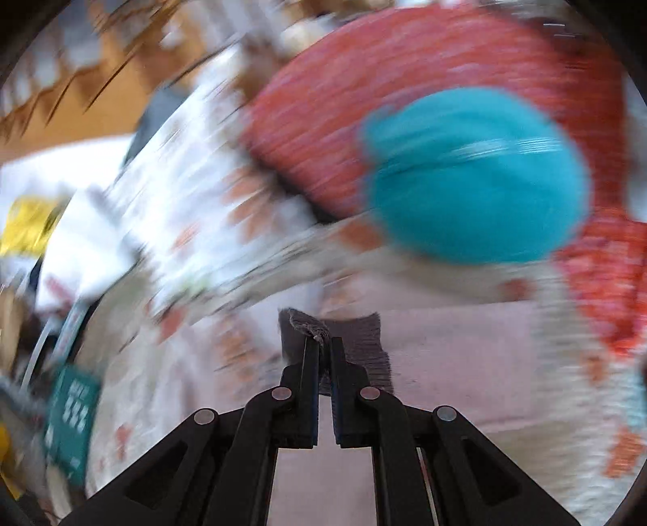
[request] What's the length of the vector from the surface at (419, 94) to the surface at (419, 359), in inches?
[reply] 16.8 in
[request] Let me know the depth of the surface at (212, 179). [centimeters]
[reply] 38.8 cm
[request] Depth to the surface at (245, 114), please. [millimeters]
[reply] 363 mm
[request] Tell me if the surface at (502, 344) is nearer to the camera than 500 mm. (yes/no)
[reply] yes
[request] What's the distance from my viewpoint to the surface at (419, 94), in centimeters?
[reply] 32.1 cm
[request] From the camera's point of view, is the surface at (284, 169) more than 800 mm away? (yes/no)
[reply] no
